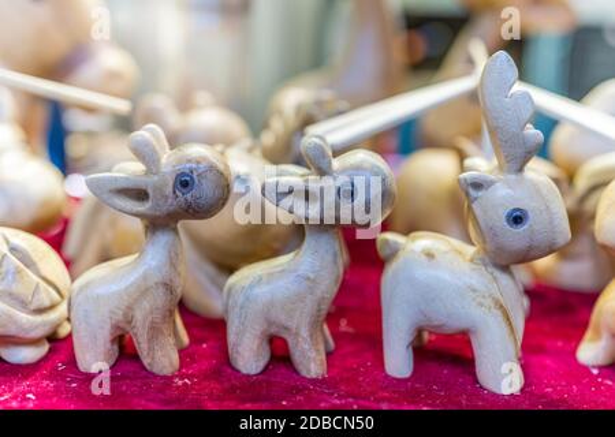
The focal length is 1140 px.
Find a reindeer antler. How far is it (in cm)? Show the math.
Pixel: (507, 115)
Edge pixels: (495, 53), (520, 171)
Size in the image = √((520 − 495)² + (171 − 53)²) = 121 px
Physical size ≈ 3.6 cm
Distance = focal length × physical size ÷ size in the image = 1140 × 3.6 ÷ 121 = 33.9 cm
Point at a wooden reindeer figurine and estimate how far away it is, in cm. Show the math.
Pixel: (484, 265)
Edge pixels: (410, 374), (514, 66)
Size in the image = √((514 − 410)² + (374 − 66)²) = 325 px
Physical size ≈ 10.1 cm
Distance = focal length × physical size ÷ size in the image = 1140 × 10.1 ÷ 325 = 35.4 cm
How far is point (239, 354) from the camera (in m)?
0.359
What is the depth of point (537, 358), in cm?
38.4
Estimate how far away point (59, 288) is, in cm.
37.1
